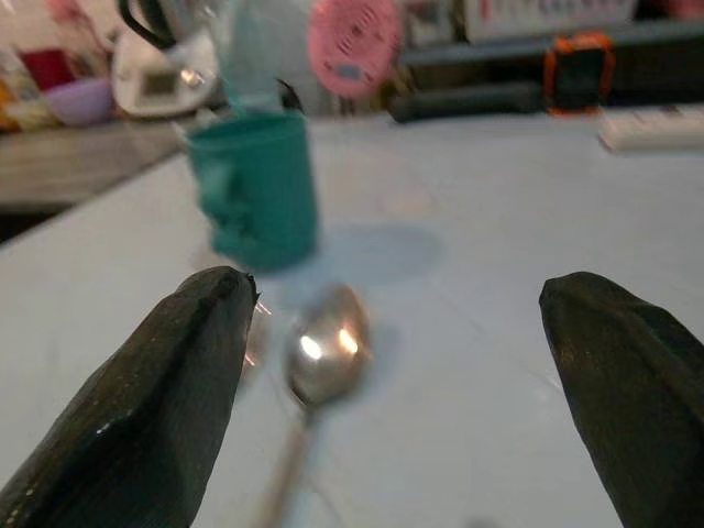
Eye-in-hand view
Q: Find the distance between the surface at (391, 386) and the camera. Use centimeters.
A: ~20.4 cm
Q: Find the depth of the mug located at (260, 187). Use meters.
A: ~0.261 m
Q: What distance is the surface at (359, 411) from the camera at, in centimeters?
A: ~19.4 cm
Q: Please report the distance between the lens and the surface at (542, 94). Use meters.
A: ~0.552 m
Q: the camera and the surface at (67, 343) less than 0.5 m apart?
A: yep
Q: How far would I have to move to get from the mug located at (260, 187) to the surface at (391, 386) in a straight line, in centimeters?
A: ~13.6 cm
